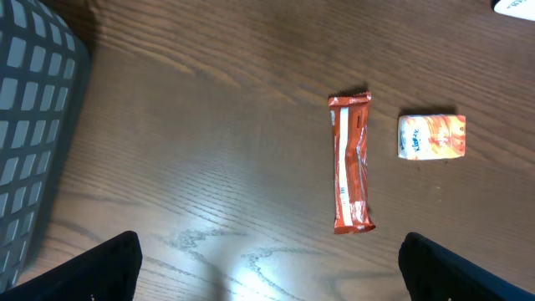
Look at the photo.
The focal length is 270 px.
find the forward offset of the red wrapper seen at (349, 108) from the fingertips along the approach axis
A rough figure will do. 261 millimeters
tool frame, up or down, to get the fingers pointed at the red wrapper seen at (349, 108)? Down
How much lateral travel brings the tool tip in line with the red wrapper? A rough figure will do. Right 102 millimeters
